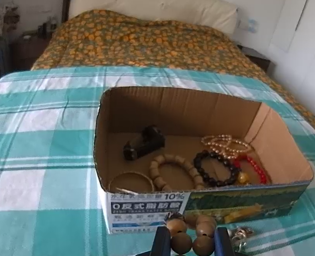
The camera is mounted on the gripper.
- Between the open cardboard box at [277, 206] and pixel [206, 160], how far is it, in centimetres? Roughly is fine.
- 15 cm.
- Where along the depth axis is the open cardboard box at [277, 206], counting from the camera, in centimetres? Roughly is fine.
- 29 cm.
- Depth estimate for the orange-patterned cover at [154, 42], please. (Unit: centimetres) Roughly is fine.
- 195 cm.
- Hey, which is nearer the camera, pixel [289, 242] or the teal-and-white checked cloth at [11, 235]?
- The teal-and-white checked cloth at [11, 235].
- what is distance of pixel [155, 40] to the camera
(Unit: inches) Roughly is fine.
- 77 in.
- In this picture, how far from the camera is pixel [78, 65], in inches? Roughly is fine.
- 57 in.
